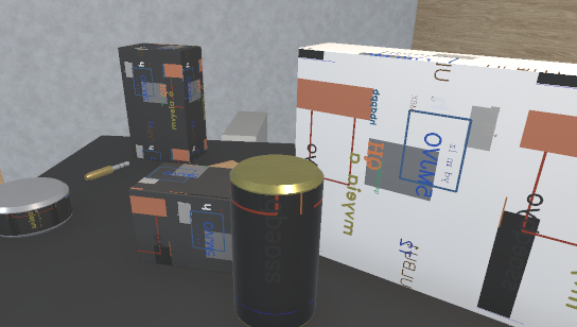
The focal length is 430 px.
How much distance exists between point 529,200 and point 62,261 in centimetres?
39.8

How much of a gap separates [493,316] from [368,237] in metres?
0.117

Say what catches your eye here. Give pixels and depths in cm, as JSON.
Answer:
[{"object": "box", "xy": [164, 101], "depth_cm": 61.3}, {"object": "can", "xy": [276, 240], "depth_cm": 28.5}]

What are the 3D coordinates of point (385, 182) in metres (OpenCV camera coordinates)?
(0.080, 0.016, 0.358)

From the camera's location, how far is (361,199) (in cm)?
37.6

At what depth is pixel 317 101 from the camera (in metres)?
0.372

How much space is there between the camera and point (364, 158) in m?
0.363

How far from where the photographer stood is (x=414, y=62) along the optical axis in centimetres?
31.9

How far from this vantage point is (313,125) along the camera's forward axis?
0.381 meters

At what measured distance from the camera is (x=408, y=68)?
0.322m

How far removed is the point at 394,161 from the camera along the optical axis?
349 mm

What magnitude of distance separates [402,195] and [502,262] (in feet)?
0.290

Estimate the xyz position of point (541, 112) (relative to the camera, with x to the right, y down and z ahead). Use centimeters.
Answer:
(16.2, -3.2, 28.3)

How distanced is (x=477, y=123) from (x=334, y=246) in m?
0.170

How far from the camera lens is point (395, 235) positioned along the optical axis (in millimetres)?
367
